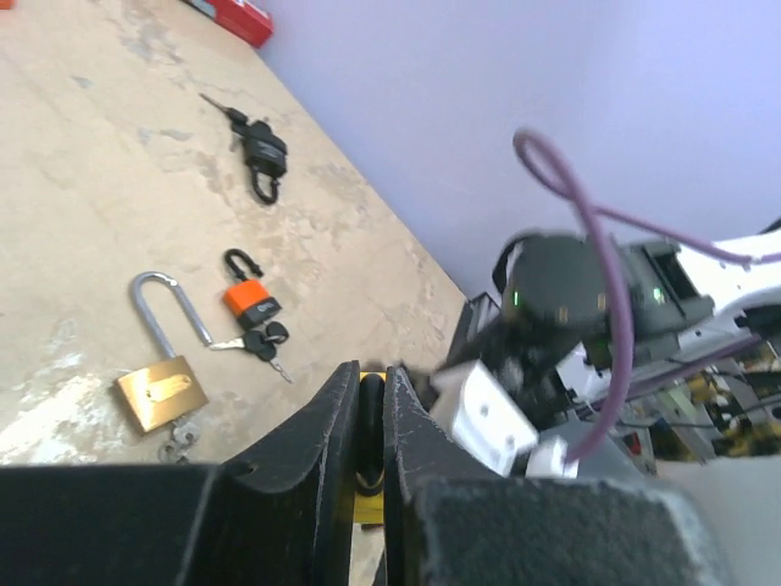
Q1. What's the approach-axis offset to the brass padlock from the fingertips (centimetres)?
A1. Along the gripper's pointing direction, the brass padlock lies ahead of the fingertips by 10.5 centimetres.

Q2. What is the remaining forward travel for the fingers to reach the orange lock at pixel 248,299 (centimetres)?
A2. The remaining forward travel before the fingers are even with the orange lock at pixel 248,299 is 22.2 centimetres.

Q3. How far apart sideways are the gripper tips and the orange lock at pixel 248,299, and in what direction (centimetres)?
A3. Measured sideways from the fingers, the position of the orange lock at pixel 248,299 is 13.4 centimetres to the left.

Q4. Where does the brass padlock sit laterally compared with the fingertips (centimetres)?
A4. The arm's lateral step to align the jaws with the brass padlock is 16.9 centimetres to the left.

